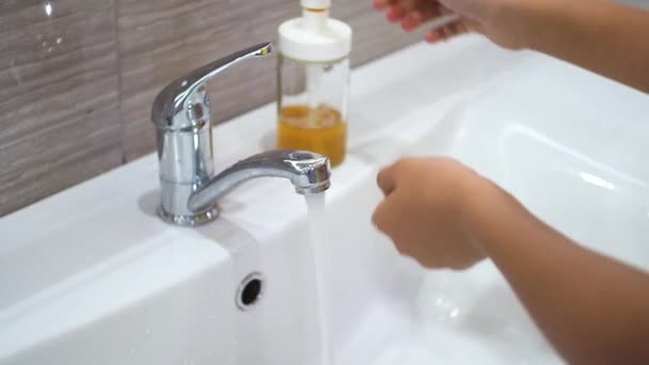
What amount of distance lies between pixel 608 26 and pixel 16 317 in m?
0.42

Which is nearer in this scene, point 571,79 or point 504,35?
point 504,35

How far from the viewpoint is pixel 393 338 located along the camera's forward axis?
70 cm

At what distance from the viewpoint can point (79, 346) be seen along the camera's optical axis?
1.55 ft

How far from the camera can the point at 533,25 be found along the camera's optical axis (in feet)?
1.85

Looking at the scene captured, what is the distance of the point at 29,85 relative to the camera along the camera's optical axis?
521 millimetres

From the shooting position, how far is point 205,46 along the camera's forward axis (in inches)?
24.7

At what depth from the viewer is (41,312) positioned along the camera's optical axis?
47 centimetres

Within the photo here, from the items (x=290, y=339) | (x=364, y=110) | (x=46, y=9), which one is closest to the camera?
(x=46, y=9)

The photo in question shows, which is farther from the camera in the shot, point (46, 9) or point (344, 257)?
point (344, 257)

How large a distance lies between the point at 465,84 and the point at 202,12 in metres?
0.32

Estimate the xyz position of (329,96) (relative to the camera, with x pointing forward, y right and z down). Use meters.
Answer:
(0.70, 0.00, -0.08)

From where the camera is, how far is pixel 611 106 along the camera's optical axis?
791 millimetres

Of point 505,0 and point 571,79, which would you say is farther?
point 571,79

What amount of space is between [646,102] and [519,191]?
0.55 feet

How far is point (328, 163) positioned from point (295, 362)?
0.21 metres

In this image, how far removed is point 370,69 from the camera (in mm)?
825

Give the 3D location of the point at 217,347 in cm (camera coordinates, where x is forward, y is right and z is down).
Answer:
(56, -8, 12)

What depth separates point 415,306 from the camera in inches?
28.8

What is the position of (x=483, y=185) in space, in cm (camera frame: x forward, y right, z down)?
(47, 10, 0)

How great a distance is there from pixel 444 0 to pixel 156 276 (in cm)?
29

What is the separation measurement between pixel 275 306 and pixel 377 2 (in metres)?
0.25

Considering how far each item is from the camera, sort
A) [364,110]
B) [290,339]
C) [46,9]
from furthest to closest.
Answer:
[364,110], [290,339], [46,9]
